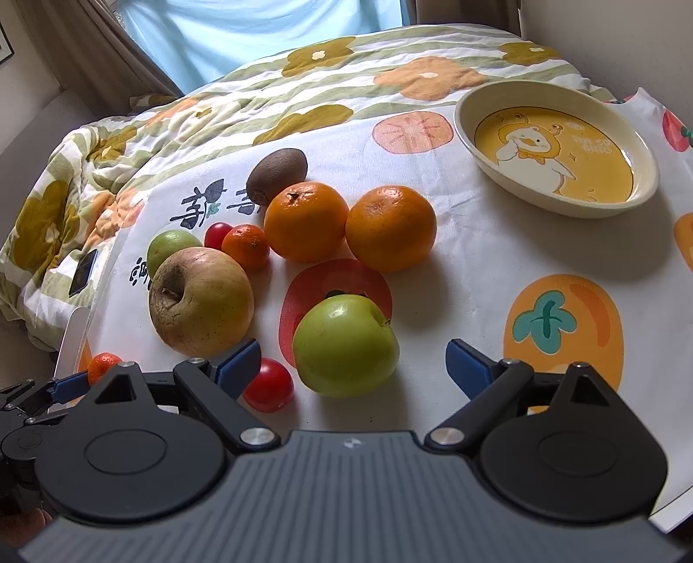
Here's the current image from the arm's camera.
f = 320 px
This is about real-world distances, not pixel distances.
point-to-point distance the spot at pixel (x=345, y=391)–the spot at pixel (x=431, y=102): 68.8 centimeters
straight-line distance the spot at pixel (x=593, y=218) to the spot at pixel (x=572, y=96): 17.4 centimeters
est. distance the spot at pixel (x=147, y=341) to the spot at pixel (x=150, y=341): 0.4 centimeters
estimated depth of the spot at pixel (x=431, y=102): 65.2 centimeters
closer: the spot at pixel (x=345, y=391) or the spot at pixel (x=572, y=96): the spot at pixel (x=345, y=391)
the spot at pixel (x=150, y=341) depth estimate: 22.8 centimeters
